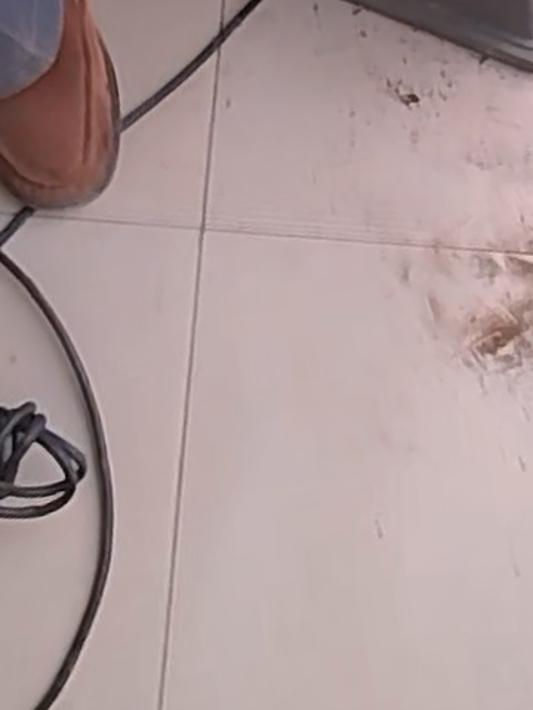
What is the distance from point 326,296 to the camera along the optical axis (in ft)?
1.93

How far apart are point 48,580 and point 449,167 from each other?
351mm

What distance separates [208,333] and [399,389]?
0.12 m

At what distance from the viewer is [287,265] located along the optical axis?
0.59m

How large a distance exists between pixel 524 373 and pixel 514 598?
133 millimetres

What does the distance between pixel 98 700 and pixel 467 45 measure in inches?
18.20

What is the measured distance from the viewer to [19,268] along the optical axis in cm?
57.7

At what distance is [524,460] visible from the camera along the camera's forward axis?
578 mm

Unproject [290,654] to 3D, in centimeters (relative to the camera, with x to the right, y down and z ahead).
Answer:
(1.5, 17.1, 56.8)

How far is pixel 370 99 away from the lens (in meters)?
0.59

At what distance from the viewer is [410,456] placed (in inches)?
22.74

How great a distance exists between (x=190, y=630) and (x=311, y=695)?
79 millimetres

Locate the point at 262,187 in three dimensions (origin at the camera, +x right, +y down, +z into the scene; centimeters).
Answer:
(-0.2, -10.9, 59.3)

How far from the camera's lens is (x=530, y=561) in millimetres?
573

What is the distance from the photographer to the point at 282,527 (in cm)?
57.7

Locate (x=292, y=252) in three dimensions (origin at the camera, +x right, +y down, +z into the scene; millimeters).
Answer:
(17, -66, 589)

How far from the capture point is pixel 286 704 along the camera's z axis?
0.56 meters

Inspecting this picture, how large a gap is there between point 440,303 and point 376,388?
0.07 meters
